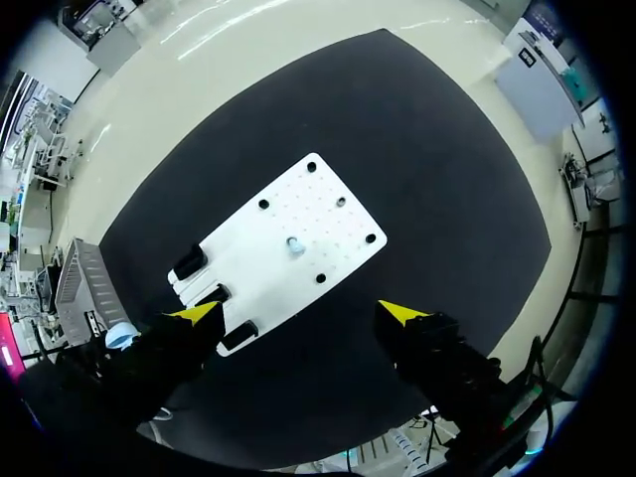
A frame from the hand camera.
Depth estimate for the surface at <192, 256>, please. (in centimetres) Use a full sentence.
The distance from the camera to the surface at <192, 256> is 25.1 centimetres.
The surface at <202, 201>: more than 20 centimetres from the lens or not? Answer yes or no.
Yes
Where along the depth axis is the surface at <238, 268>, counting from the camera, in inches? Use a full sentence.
From the viewpoint of this photo, the surface at <238, 268> is 10.7 inches away.
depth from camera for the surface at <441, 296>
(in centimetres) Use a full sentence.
The camera is separated from the surface at <441, 296> by 25.0 centimetres.
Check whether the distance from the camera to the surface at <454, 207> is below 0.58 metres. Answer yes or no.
Yes
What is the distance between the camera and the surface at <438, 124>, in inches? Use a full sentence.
The surface at <438, 124> appears at a camera distance of 10.8 inches.
